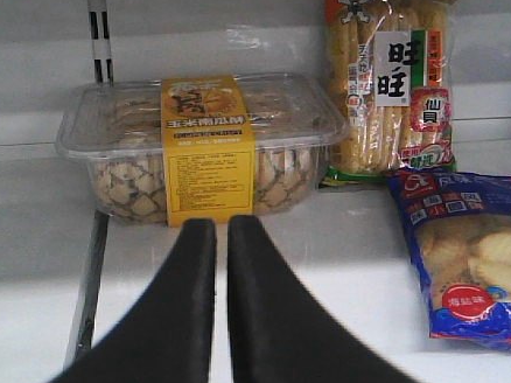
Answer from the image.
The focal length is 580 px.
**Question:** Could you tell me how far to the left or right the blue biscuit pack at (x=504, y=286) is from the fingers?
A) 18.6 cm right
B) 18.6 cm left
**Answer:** A)

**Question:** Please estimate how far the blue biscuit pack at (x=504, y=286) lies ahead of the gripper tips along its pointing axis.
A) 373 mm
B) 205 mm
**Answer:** B)

